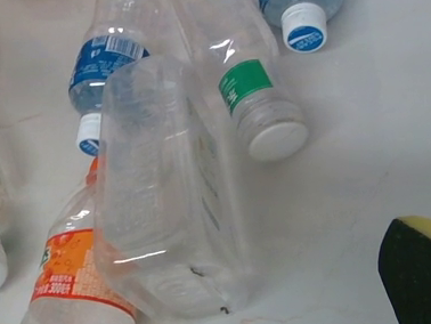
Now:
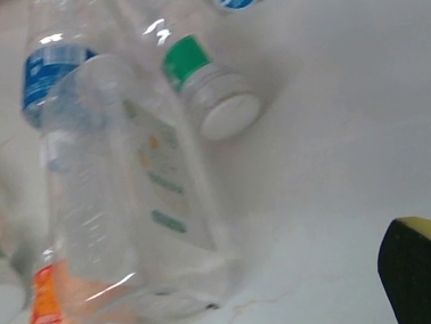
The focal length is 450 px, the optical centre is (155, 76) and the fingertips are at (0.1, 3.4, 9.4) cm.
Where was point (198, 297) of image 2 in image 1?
[221, 293]
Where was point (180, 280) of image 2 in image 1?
[213, 267]
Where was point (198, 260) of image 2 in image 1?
[228, 258]
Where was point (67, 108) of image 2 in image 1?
[130, 90]
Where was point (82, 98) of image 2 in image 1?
[147, 85]
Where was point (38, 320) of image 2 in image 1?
[51, 277]
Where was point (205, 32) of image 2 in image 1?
[269, 61]
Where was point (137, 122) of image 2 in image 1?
[193, 120]
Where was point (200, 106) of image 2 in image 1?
[254, 123]
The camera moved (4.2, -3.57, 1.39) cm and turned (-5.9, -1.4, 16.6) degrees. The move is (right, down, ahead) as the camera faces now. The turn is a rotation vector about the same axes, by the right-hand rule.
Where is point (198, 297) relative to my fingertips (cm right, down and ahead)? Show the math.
Match in image 1: (221, 293)
Lens distortion: small
Without the rotation = (221, 293) rotated by (5.9, 1.4, -16.6) degrees = (280, 212)
Parallax in y = 212 − 297 = -85 px
Pixels from centre = 212 − 76 = 136 px
Depth = (focal length × move down − pixels from centre × move ahead) / parallax = (450 × (-3.57) − 136 × 1.39) / (-85) = (-1606.5 − 189.04) / (-85) = -1795.54 / (-85) = 21.1 cm
Right of the camera = (x − centre x) × depth / focal length = (198 − 155) × 21.1 / 450 = 2.0 cm
Down from the camera = (y − centre y) × depth / focal length = (297 − 76) × 21.1 / 450 = 10.4 cm
Offset = (right, down, depth) − fingertips = (2.0, 10.4, 21.1) − (0.1, 3.4, 9.4) = (1.9, 7.0, 11.7) cm
If I closed now, would that point be between the fingertips? no
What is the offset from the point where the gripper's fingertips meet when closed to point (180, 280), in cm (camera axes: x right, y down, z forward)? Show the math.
Match in image 1: (213, 267)
Lens distortion: small
Without the rotation = (213, 267) rotated by (5.9, 1.4, -16.6) degrees = (266, 191)
Parallax in y = 191 − 280 = -89 px
Pixels from centre = 191 − 76 = 115 px
Depth = (focal length × move down − pixels from centre × move ahead) / parallax = (450 × (-3.57) − 115 × 1.39) / (-89) = (-1606.5 − 159.85) / (-89) = -1766.35 / (-89) = 19.8 cm
Right of the camera = (x − centre x) × depth / focal length = (180 − 155) × 19.8 / 450 = 1.1 cm
Down from the camera = (y − centre y) × depth / focal length = (280 − 76) × 19.8 / 450 = 9.0 cm
Offset = (right, down, depth) − fingertips = (1.1, 9.0, 19.8) − (0.1, 3.4, 9.4) = (1.0, 5.6, 10.4) cm
If I closed now, would that point be between the fingertips? no
